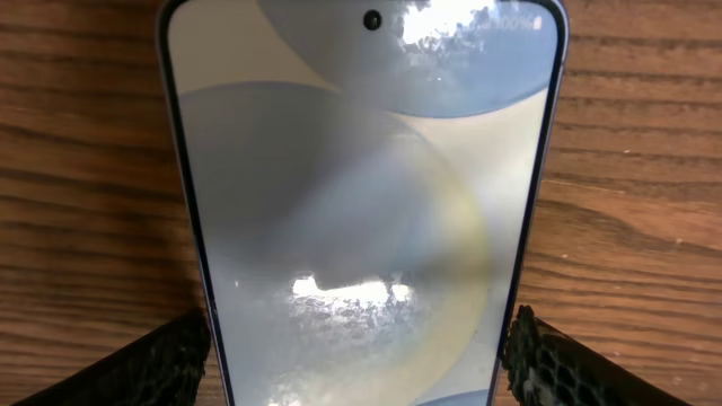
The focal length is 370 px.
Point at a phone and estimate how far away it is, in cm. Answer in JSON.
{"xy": [362, 107], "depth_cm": 7.5}
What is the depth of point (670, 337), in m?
0.119
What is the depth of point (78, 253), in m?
0.084
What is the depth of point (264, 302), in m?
0.091
